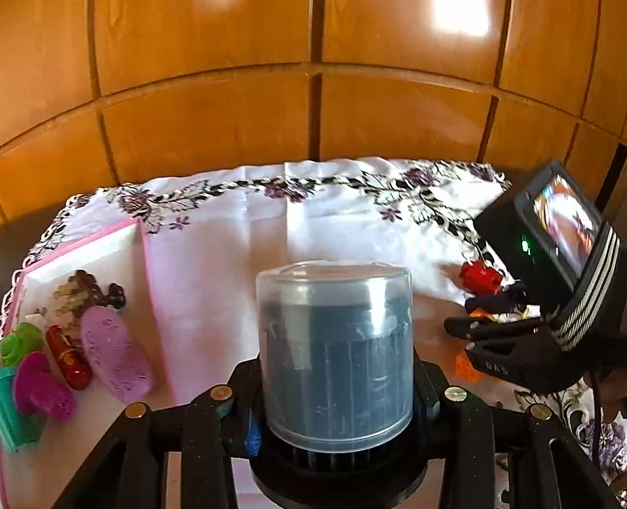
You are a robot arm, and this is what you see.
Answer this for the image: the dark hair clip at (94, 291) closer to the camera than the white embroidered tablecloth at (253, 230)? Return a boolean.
true
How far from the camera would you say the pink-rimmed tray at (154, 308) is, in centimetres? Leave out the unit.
23.3
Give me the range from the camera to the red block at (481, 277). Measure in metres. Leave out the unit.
0.255
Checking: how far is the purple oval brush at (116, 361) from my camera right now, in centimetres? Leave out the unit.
15.2
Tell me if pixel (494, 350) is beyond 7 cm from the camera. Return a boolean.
true
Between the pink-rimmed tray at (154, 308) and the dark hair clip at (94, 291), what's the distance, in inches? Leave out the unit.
2.5
